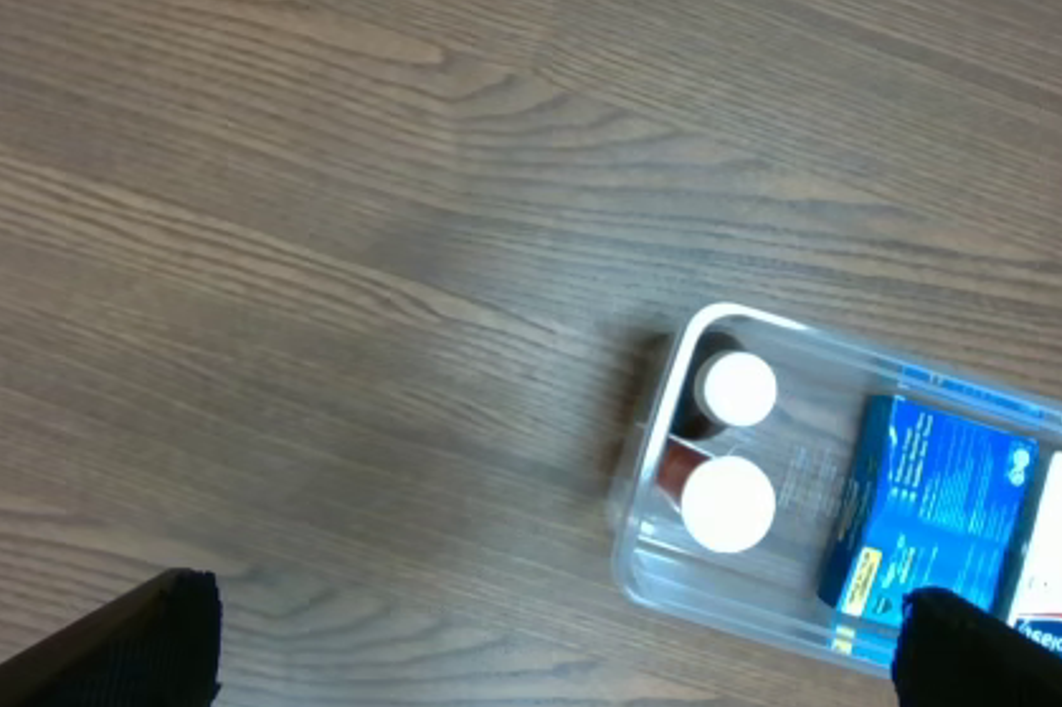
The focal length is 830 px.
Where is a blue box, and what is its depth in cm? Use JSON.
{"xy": [939, 487], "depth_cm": 41.4}
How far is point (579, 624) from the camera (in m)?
0.429
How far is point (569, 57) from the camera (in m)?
0.439
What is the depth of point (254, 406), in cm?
41.5
